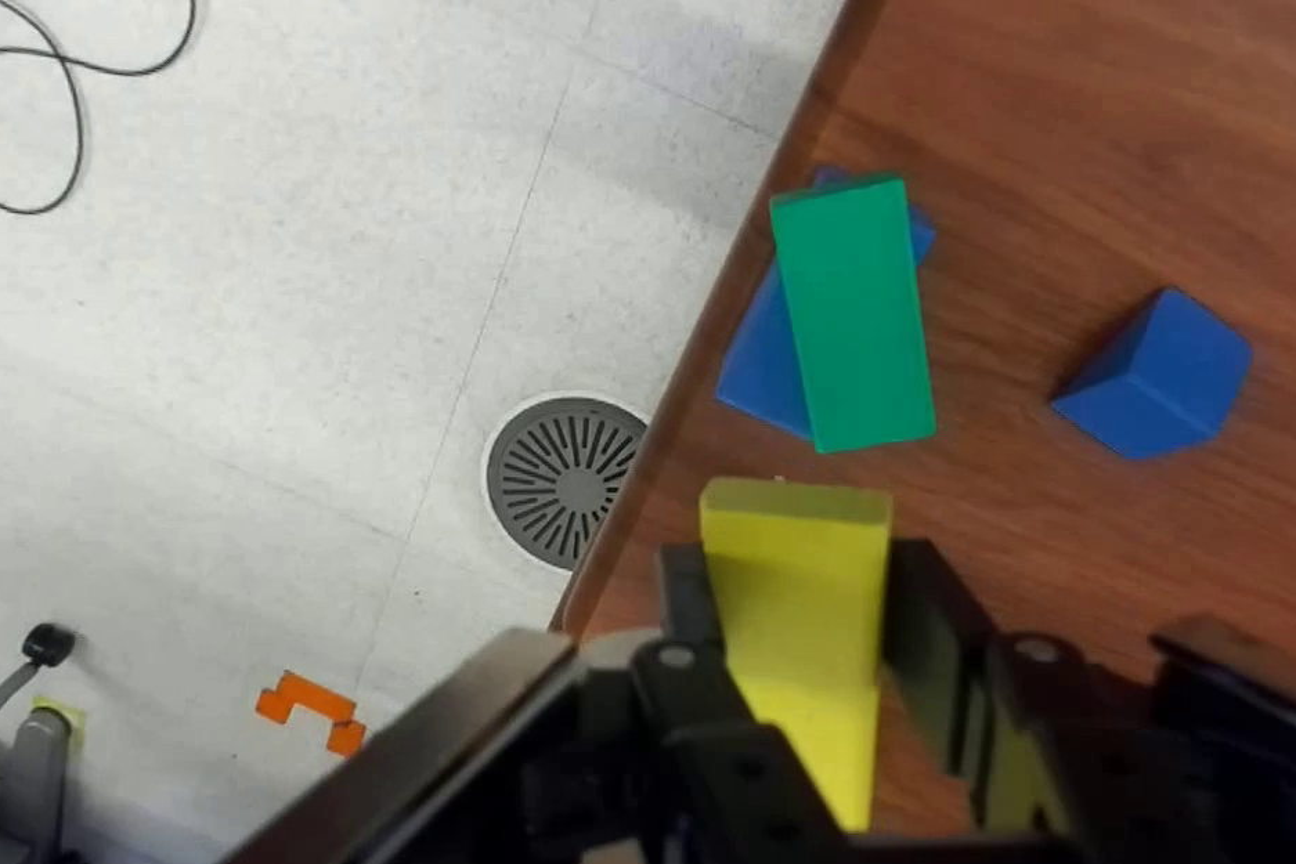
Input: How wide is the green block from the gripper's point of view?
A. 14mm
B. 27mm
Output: B
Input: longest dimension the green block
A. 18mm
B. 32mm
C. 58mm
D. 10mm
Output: C
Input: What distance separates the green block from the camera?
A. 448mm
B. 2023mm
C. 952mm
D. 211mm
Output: D
